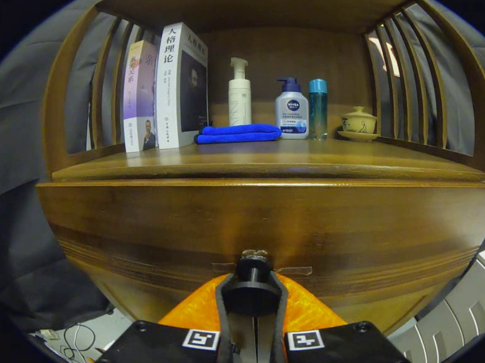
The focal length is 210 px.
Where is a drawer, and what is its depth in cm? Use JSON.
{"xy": [265, 225], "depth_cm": 13.3}
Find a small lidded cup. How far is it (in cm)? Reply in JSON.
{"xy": [358, 122], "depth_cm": 33.3}
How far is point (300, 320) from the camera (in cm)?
8.1
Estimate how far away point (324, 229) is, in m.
0.131
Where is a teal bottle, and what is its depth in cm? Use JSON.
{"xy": [318, 107], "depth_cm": 33.8}
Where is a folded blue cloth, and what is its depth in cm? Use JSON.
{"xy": [238, 133], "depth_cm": 30.5}
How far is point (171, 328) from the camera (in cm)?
6.5
